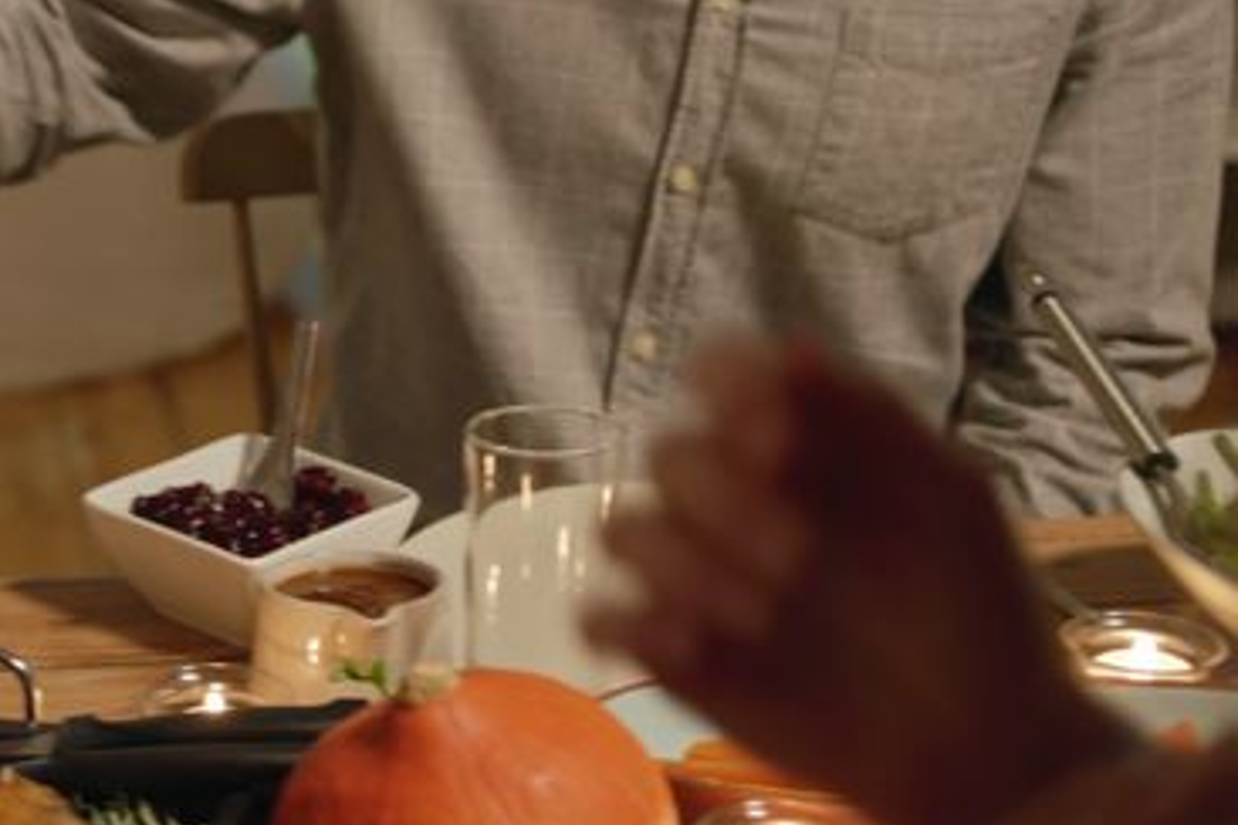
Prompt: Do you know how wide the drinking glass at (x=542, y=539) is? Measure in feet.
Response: It measures about 0.2 ft.

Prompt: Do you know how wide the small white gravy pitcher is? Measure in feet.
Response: It measures about 0.3 ft.

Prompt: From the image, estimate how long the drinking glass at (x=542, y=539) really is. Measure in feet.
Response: It's 0.4 ft long.

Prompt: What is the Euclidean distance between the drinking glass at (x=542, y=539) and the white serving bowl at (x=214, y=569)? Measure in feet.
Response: Somewhere around 0.6 ft.

